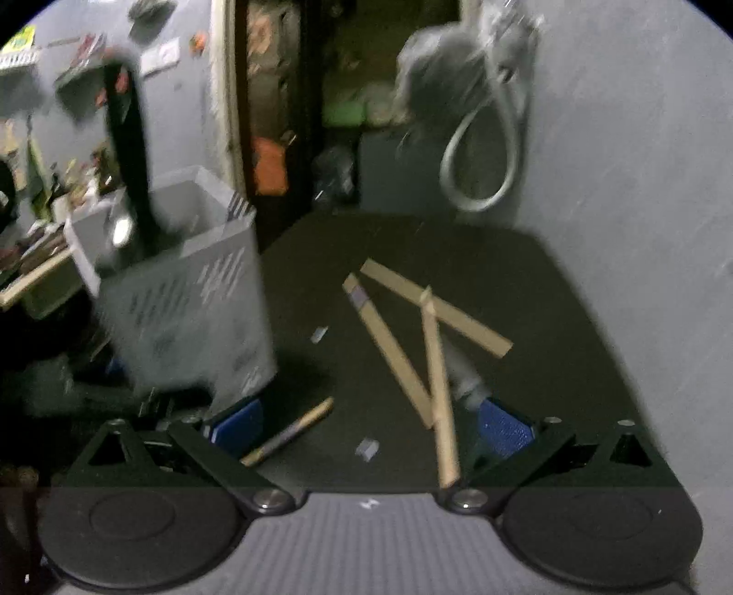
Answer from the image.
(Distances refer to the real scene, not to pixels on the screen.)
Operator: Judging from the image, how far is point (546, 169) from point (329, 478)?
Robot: 64.6 centimetres
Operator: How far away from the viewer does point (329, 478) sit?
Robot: 21.0 centimetres
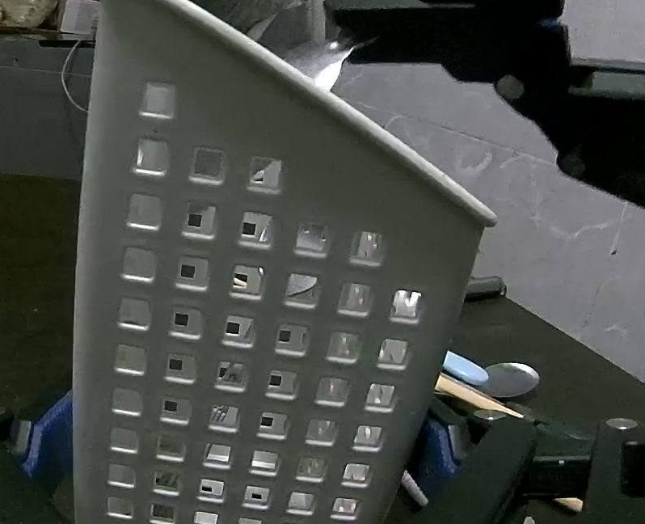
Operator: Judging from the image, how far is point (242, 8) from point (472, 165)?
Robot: 36.0 centimetres
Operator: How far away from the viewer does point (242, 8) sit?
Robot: 73.8 centimetres
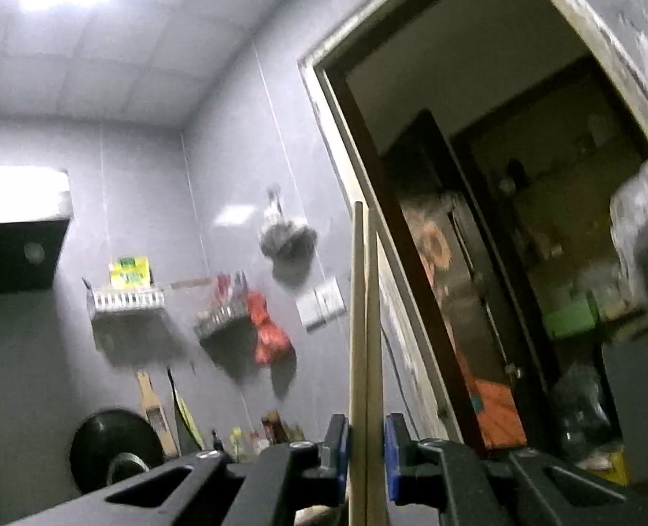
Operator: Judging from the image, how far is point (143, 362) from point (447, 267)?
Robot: 124.9 centimetres
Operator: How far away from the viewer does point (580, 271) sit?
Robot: 177.1 centimetres
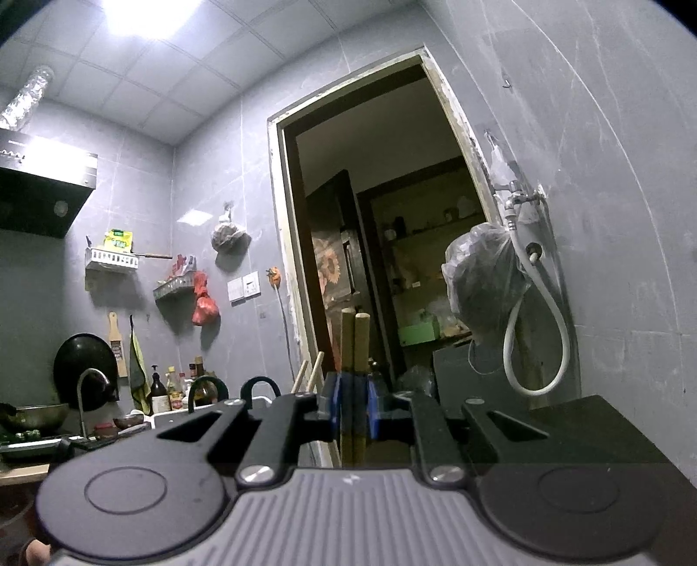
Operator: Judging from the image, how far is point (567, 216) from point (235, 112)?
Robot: 157.5 centimetres
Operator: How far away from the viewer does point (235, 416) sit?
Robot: 8.0 centimetres
